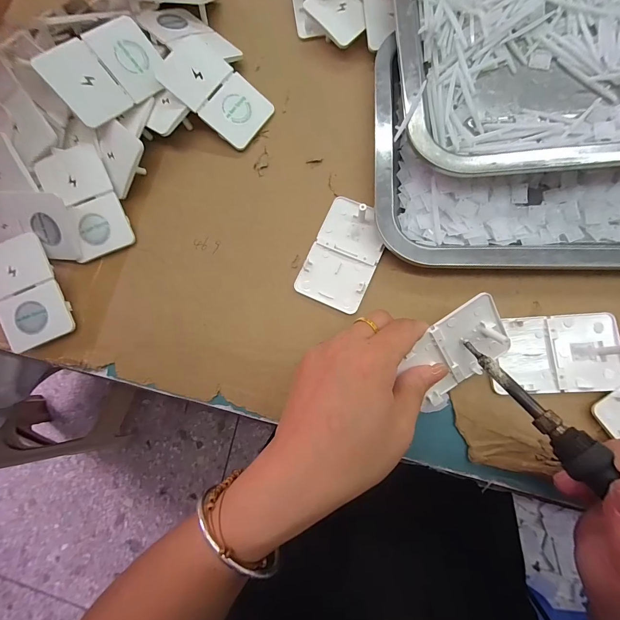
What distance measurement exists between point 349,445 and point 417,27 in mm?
295

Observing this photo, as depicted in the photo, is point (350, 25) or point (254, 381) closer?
point (254, 381)

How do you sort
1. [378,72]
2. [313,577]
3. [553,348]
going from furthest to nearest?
[313,577], [378,72], [553,348]

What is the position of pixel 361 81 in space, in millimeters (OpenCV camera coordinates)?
(46, -200, 269)

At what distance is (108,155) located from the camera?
0.850ft

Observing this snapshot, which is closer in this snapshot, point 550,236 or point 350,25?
point 550,236

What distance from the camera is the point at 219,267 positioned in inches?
9.96

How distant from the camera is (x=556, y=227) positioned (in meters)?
0.23

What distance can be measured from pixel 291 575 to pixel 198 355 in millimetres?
355

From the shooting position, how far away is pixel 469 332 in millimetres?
202

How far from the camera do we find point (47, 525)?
39.78 inches

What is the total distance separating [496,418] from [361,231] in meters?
0.17

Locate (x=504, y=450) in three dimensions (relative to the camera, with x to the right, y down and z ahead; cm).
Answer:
(13.1, 9.4, 20.4)

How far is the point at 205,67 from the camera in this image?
0.847ft

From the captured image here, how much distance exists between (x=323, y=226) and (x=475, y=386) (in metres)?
0.16

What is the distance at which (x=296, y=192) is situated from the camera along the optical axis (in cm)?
26.0

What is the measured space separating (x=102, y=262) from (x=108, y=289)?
0.03m

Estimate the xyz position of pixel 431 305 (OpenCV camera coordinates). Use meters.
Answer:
(0.093, -0.004, 0.232)

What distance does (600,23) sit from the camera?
22.6cm

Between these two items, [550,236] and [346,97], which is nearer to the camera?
[550,236]

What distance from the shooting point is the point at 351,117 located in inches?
10.47

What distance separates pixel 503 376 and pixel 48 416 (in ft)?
4.57

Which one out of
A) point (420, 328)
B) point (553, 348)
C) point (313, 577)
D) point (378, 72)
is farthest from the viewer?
point (313, 577)
